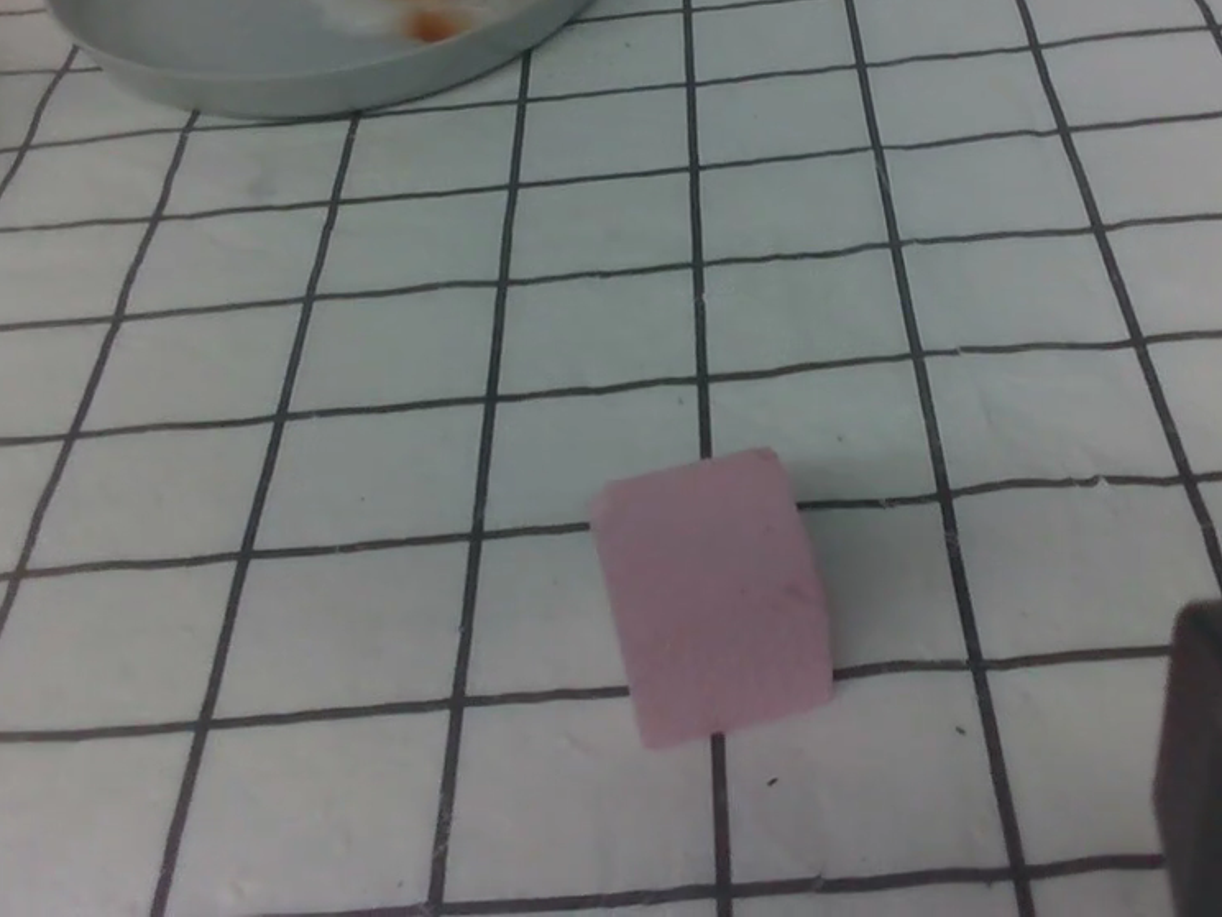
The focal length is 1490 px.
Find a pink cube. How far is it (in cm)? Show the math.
Pixel: (713, 595)
Edges: (685, 464), (747, 726)
Span in pixels = √((747 − 685)² + (726 − 464)²) = 269 px
True span ≈ 4.7 cm
Depth = focal length × true span / span in pixels = 1490 × 4.7 / 269 = 26.0 cm
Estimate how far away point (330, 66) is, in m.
0.44
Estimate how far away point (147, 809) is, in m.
0.27
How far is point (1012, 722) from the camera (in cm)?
25.9
